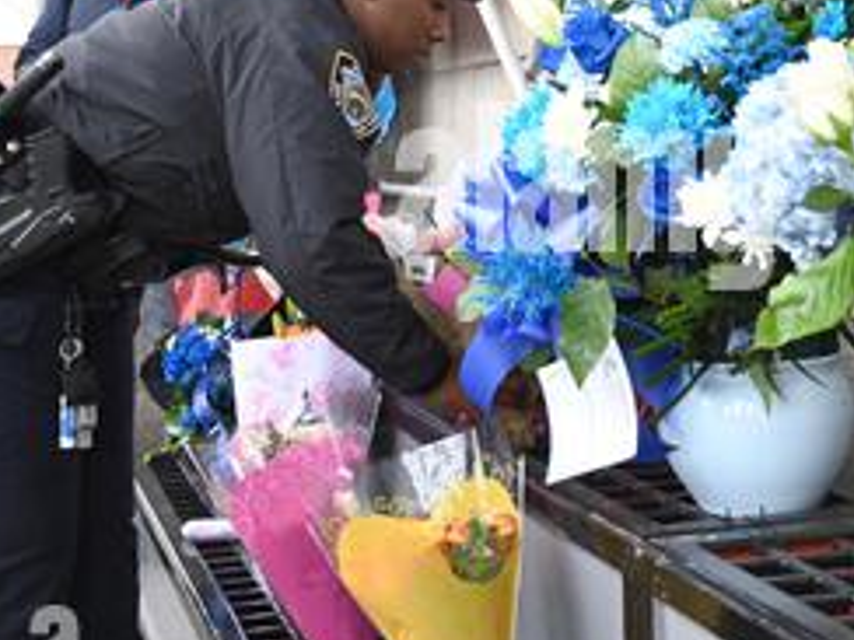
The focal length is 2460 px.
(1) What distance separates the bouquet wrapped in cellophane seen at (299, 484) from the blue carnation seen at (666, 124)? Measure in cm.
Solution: About 64.1 cm
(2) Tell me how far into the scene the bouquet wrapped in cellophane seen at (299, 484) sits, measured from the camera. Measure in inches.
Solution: About 107.7 in
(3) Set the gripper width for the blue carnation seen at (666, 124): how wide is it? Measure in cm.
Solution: About 10.5 cm
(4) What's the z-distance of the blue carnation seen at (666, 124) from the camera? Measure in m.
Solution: About 2.414 m
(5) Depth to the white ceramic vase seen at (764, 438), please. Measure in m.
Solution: About 2.585 m
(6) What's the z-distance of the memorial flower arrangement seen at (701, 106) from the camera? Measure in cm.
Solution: About 241.5 cm
